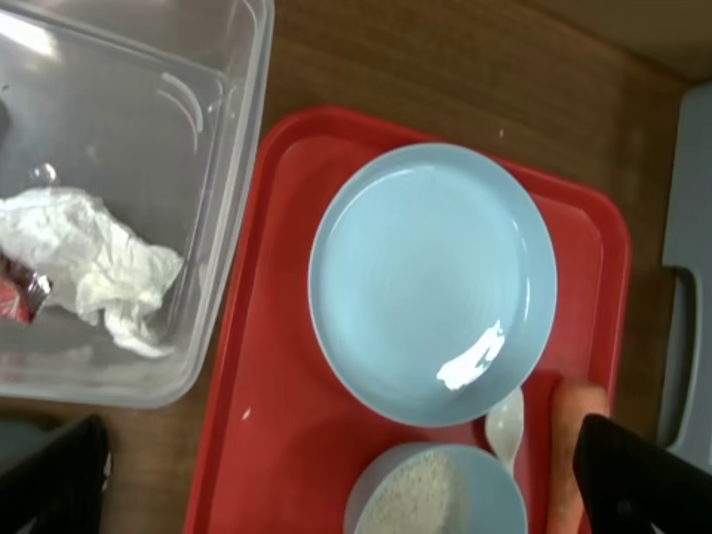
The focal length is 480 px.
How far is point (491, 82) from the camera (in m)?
0.36
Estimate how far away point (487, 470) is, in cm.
32.4
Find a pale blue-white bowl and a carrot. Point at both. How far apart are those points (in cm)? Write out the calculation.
Pale blue-white bowl: pixel (432, 267), depth ≈ 33.4 cm
Carrot: pixel (580, 399), depth ≈ 33.7 cm
Difference across the image ≈ 14.1 cm
Depth difference = 33.7 - 33.4 = 0.3 cm
Straight-line distance = sqrt(difference across the image^2 + depth difference^2) = sqrt(14.1^2 + 0.3^2) = 14.1 cm
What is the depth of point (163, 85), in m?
0.28
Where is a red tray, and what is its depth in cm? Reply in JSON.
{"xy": [294, 438], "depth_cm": 30.3}
